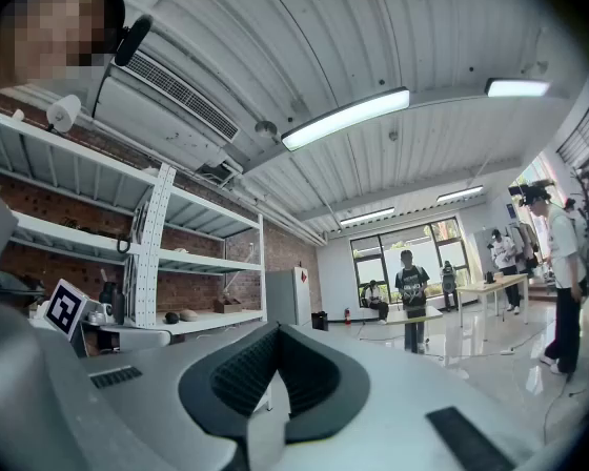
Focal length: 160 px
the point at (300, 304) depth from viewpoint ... 209.4 centimeters
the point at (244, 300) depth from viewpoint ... 196.8 centimeters
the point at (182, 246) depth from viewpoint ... 140.6 centimeters
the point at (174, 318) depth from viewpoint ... 72.3 centimeters
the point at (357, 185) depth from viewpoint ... 283.9 centimeters
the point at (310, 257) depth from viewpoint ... 468.6 centimeters
